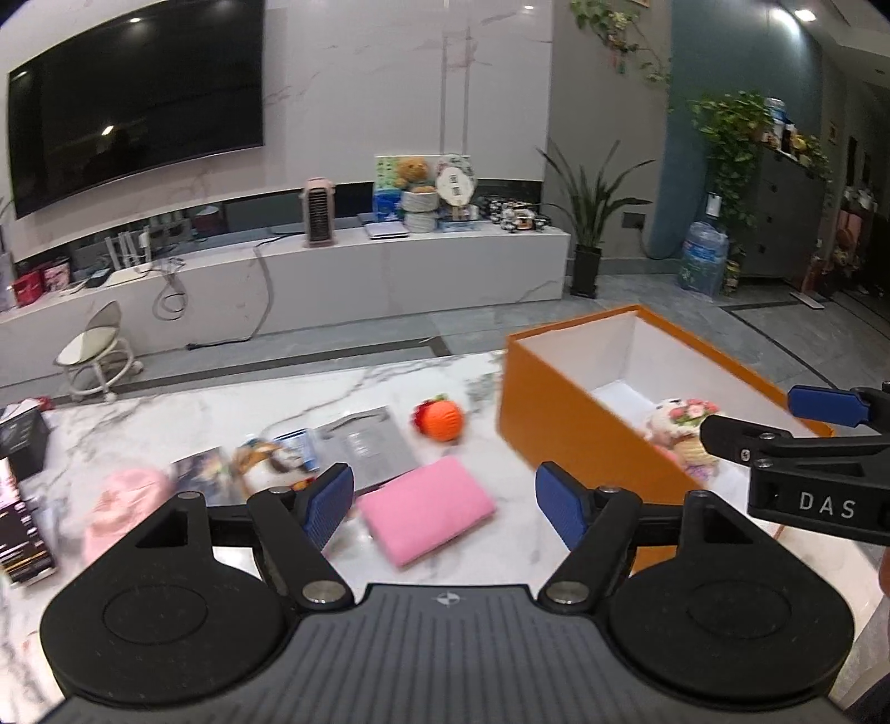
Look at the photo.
Q: Imagine a barrier running down the right edge of the frame. Which would be nearer to it sideways, the grey booklet located at 367,446 or the flowered plush toy located at 682,426?
A. the grey booklet B. the flowered plush toy
A: B.
Q: If the small stool located at 98,357 and the grey booklet located at 367,446 swapped places, would the small stool located at 98,357 end up farther left in the picture?
A. yes B. no
A: B.
Q: If the image were rotated by 180 degrees, would the small stool located at 98,357 lie to the right or left of the orange knitted fruit located at 443,421?
A. left B. right
A: B.
Q: A helper must lay a rope straight from the camera to one object. Which requires the shortest rope, the small stool located at 98,357 or the flowered plush toy located at 682,426?
A. the small stool B. the flowered plush toy
A: B.
Q: A crop window is centered on the orange knitted fruit located at 443,421. To re-center it on the flowered plush toy located at 682,426, which way should it slide, right or left?
A. right B. left
A: A.
